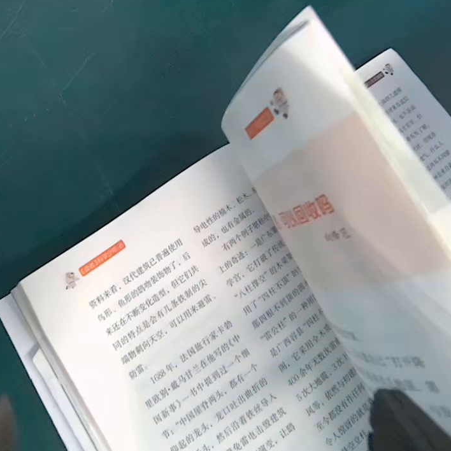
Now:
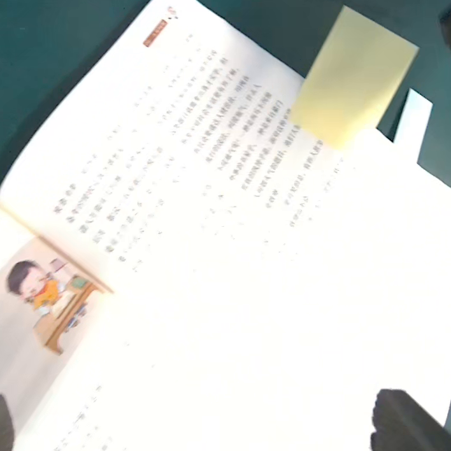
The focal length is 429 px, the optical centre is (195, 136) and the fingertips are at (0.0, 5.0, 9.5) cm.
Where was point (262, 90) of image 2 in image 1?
[443, 148]
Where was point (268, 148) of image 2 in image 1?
[439, 190]
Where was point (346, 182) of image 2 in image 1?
out of view
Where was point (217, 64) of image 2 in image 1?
[414, 116]
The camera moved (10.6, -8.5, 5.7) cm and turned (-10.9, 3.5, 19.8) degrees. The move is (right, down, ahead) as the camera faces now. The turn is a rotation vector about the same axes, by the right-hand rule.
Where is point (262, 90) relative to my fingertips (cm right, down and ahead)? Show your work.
In image 1: (443, 148)
Lens distortion: small
Without the rotation = (443, 148) rotated by (10.9, -3.5, -19.8) degrees = (392, -13)
Parallax in x = 392 − 262 = 130 px
Pixels from centre = 392 − 195 = 197 px
Depth = (focal length × move right − pixels from centre × move ahead) / parallax = (429 × 10.6 − 197 × 5.7) / 130 = (4547.4 − 1122.9) / 130 = 3424.5 / 130 = 26.3 cm
Right of the camera ≈ 4.1 cm
Down from the camera ≈ -2.6 cm
From the fingertips = (right, down, depth) − fingertips = (4.1, -2.6, 26.3) − (0.0, 5.0, 9.5) = (4.1, -7.6, 16.8) cm
Is that point where the fingertips would close? no
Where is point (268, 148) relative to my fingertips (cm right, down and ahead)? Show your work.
In image 1: (439, 190)
Lens distortion: small
Without the rotation = (439, 190) rotated by (10.9, -3.5, -19.8) degrees = (398, 30)
Parallax in x = 398 − 268 = 130 px
Pixels from centre = 398 − 195 = 203 px
Depth = (focal length × move right − pixels from centre × move ahead) / parallax = (429 × 10.6 − 203 × 5.7) / 130 = (4547.4 − 1157.1) / 130 = 3390.3 / 130 = 26.1 cm
Right of the camera = (x − centre x) × depth / focal length = (268 − 195) × 26.1 / 429 = 4.4 cm
Down from the camera = (y − centre y) × depth / focal length = (148 − 136) × 26.1 / 429 = 0.7 cm
From the fingertips = (right, down, depth) − fingertips = (4.4, 0.7, 26.1) − (0.0, 5.0, 9.5) = (4.4, -4.3, 16.6) cm
Is that point where the fingertips would close? no
